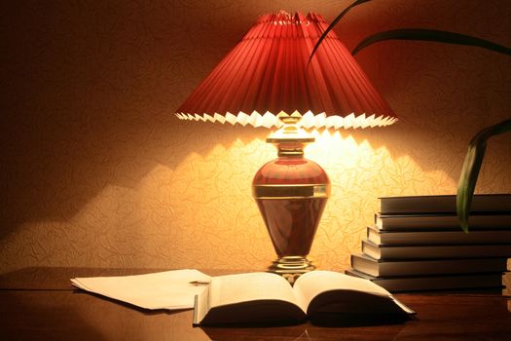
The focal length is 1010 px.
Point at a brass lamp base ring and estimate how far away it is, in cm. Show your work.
Position in the image: (291, 267)
Endpoints: (268, 269), (314, 266)
Apparent span = √((314 - 268)² + (269 - 266)²) = 46 px
Real span ≈ 7.9 cm
Distance = focal length · real span / apparent span = 1010 · 7.9 / 46 = 173.5 cm
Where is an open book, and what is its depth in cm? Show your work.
Position in the image: (291, 298)
Endpoints: (196, 300), (412, 310)
Apparent span = √((412 - 196)² + (310 - 300)²) = 216 px
Real span ≈ 30.3 cm
Distance = focal length · real span / apparent span = 1010 · 30.3 / 216 = 141.7 cm
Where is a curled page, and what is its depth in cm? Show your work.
Position in the image: (149, 288)
Endpoints: (73, 284), (203, 288)
Apparent span = √((203 - 73)² + (288 - 284)²) = 130 px
Real span ≈ 21.0 cm
Distance = focal length · real span / apparent span = 1010 · 21.0 / 130 = 163.2 cm
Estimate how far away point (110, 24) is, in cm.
196.7
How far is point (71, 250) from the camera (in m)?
1.997
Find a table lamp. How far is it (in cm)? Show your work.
Position in the image: (294, 112)
Endpoints: (282, 11), (296, 276)
Apparent span = √((296 - 282)² + (276 - 11)²) = 265 px
Real span ≈ 44.5 cm
Distance = focal length · real span / apparent span = 1010 · 44.5 / 265 = 169.6 cm
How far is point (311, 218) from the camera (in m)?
1.714
